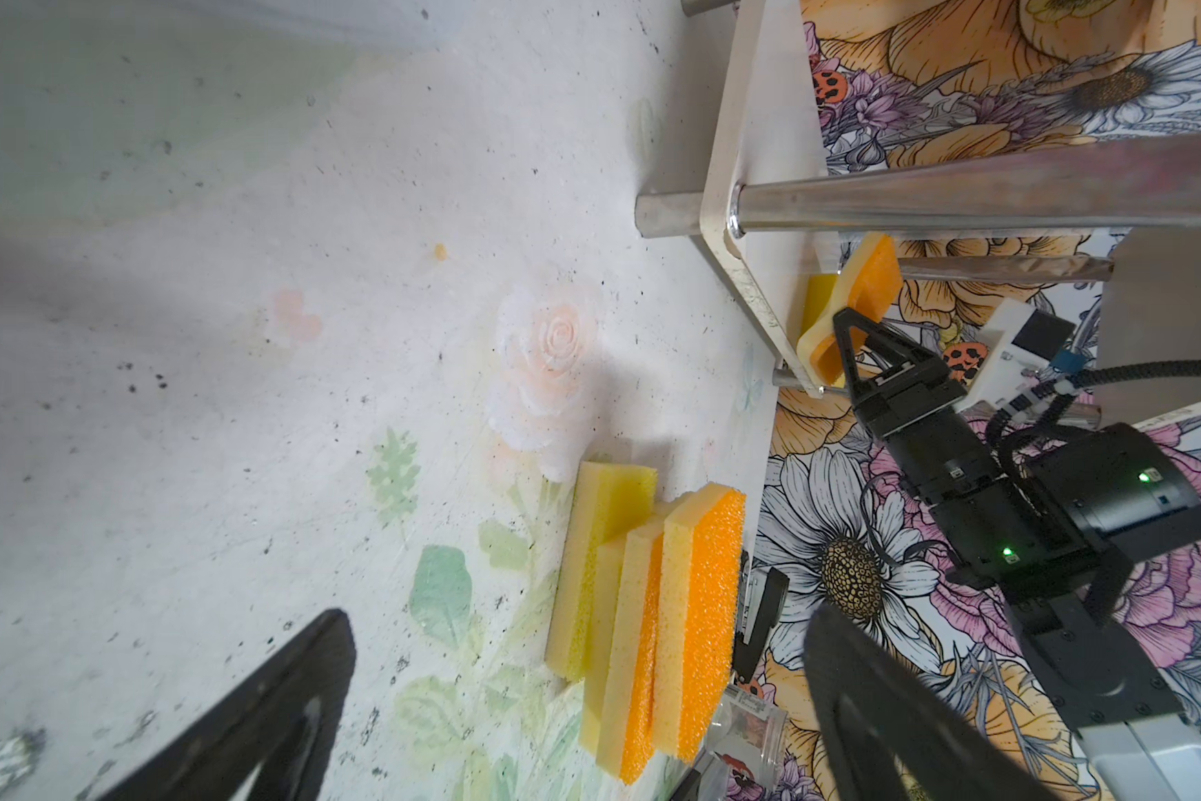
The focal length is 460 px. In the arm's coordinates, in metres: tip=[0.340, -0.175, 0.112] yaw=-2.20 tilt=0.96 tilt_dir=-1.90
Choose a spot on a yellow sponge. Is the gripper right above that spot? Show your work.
Yellow sponge: at (702, 535)
Where the gripper would land: (329, 491)
Error right in the picture ≈ 0.130 m
Error up in the picture ≈ -0.050 m
Picture right, in the arm's axes = (cos(yaw), sin(yaw)) = (cos(-2.20), sin(-2.20)) = (-0.589, -0.808)
Picture up, in the arm's axes = (-sin(yaw), cos(yaw)) = (0.808, -0.589)
Move = error right * picture right + error up * picture up = 0.130 * (-0.589, -0.808) + (-0.050) * (0.808, -0.589) = (-0.117, -0.076) m
Goal = tip + move = (0.340, -0.175) + (-0.117, -0.076) = (0.223, -0.251) m
Distance to move = sqrt((-0.117)^2 + (-0.076)^2) = 0.140 m
Lined up (within 0.02 m)? 0.140 >= 0.02, so no
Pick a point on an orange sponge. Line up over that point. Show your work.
Orange sponge: at (867, 288)
Where the gripper would land: (329, 491)
Error right in the picture ≈ 0.405 m
Error up in the picture ≈ 0.049 m
Picture right, in the arm's axes = (cos(yaw), sin(yaw)) = (cos(-2.20), sin(-2.20)) = (-0.589, -0.808)
Picture up, in the arm's axes = (-sin(yaw), cos(yaw)) = (0.808, -0.589)
Move = error right * picture right + error up * picture up = 0.405 * (-0.589, -0.808) + 0.049 * (0.808, -0.589) = (-0.199, -0.356) m
Goal = tip + move = (0.340, -0.175) + (-0.199, -0.356) = (0.141, -0.531) m
Distance to move = sqrt((-0.199)^2 + (-0.356)^2) = 0.408 m
Lined up before the move (within 0.02 m)? 0.408 >= 0.02, so no
